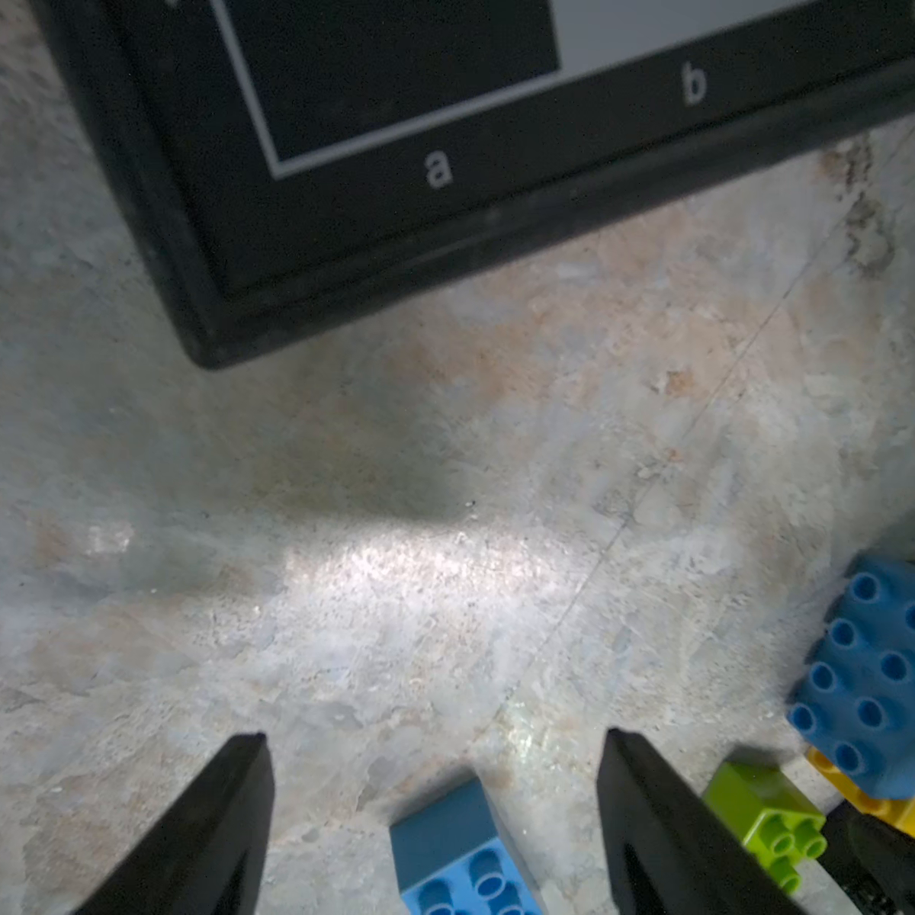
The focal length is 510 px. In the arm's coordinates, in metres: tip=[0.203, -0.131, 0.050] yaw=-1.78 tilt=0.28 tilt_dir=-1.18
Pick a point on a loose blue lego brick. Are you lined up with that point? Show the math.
Loose blue lego brick: at (462, 847)
Going straight down, the gripper lands at: (394, 619)
Gap right in the picture ~ 0.015 m
Gap up in the picture ~ -0.062 m
Picture right, in the arm's axes = (cos(yaw), sin(yaw)) = (cos(-1.78), sin(-1.78)) = (-0.208, -0.978)
Picture up, in the arm's axes = (-sin(yaw), cos(yaw)) = (0.978, -0.208)
Move = gap right * picture right + gap up * picture up = 0.015 * (-0.208, -0.978) + (-0.062) * (0.978, -0.208) = (-0.064, -0.002) m
New position = tip + move = (0.203, -0.131) + (-0.064, -0.002) = (0.139, -0.133) m
Distance to move = sqrt((-0.064)**2 + (-0.002)**2) = 0.064 m
Lined up (within 0.02 m)? 0.064 >= 0.02, so no
